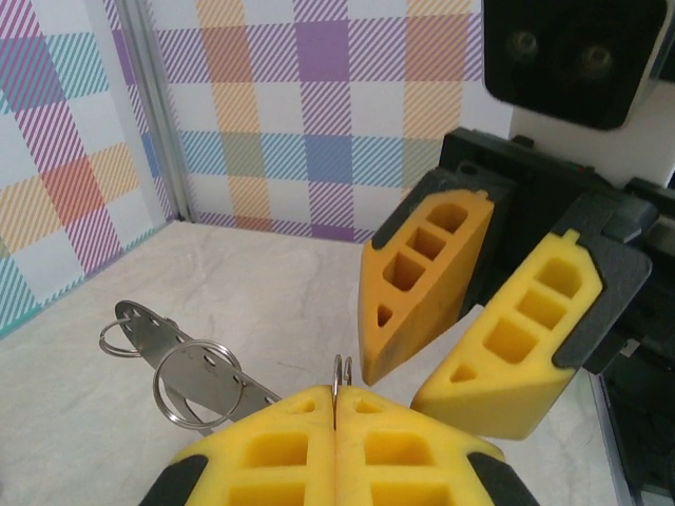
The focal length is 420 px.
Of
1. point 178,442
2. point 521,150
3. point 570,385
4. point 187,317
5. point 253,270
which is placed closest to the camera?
point 521,150

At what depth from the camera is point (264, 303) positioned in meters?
0.579

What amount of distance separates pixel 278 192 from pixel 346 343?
406 millimetres

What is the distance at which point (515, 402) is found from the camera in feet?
0.333

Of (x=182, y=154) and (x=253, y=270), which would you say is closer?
(x=253, y=270)

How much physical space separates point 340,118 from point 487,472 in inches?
27.37

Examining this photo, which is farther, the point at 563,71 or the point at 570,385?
the point at 570,385

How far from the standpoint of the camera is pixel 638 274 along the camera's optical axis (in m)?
0.104

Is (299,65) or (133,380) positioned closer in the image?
(133,380)

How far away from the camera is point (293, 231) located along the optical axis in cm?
84.8

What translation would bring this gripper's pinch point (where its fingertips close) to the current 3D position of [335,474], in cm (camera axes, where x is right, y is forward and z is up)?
(0.0, -3.3, 0.3)

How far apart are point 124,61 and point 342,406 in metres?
0.832

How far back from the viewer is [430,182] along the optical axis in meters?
0.136

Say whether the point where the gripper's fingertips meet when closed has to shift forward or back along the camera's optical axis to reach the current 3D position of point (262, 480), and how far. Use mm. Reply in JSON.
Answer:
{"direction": "back", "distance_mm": 34}

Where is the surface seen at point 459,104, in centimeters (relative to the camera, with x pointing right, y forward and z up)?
(19.5, 63.0, 22.9)

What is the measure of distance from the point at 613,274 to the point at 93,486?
42.9 cm

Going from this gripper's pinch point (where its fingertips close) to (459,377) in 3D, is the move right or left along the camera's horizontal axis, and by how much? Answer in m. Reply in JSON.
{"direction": "right", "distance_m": 0.032}

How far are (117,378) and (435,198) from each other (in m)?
0.465

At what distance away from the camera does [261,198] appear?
0.836 metres

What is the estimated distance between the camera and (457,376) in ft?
0.343

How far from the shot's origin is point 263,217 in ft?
2.813

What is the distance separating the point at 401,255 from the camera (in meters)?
0.124

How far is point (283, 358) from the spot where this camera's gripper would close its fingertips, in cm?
40.5

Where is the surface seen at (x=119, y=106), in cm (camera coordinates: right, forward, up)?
(-37.6, 72.8, 26.2)

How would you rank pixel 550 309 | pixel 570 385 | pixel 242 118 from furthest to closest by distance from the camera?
pixel 242 118 > pixel 570 385 > pixel 550 309

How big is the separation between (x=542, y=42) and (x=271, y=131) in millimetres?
691

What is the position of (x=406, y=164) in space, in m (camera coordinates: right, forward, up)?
(0.127, 0.702, 0.152)
